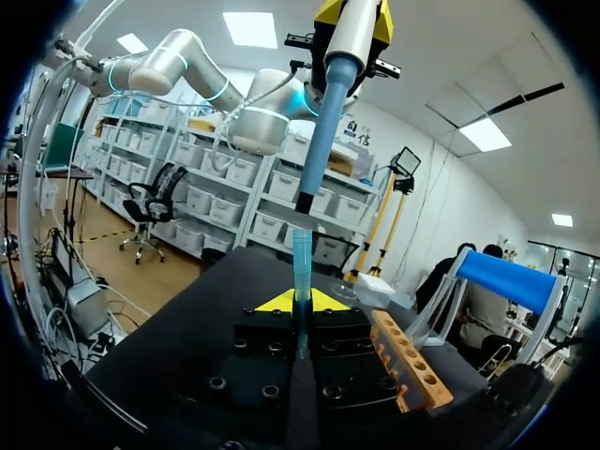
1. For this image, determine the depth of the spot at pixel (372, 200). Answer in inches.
83.9 inches, roughly.
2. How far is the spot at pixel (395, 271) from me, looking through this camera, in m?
Estimated at 2.468 metres.
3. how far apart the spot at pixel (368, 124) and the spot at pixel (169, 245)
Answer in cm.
Looks like 300.6 centimetres.
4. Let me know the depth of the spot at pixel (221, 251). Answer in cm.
The camera is 187.8 centimetres from the spot at pixel (221, 251).
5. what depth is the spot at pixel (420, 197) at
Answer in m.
About 2.420 metres from the camera.
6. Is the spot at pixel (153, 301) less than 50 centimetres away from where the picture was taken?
No
